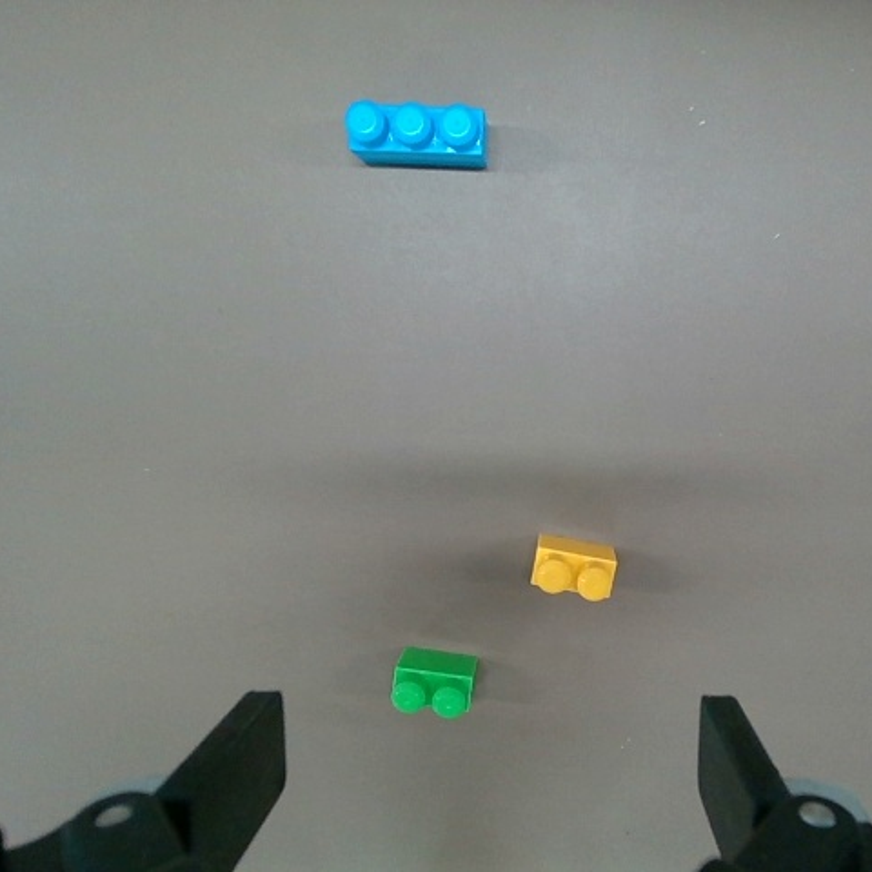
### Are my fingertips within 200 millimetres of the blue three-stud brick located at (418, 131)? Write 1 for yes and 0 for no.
0

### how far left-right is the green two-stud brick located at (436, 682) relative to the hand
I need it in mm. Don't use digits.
Left by seventy-two millimetres.

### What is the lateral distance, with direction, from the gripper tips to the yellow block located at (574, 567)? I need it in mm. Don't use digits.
Right by thirty-seven millimetres.

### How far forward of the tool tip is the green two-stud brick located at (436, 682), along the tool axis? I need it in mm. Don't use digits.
Three hundred seventy-eight millimetres.

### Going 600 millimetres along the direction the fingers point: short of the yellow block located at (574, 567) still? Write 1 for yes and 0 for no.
0

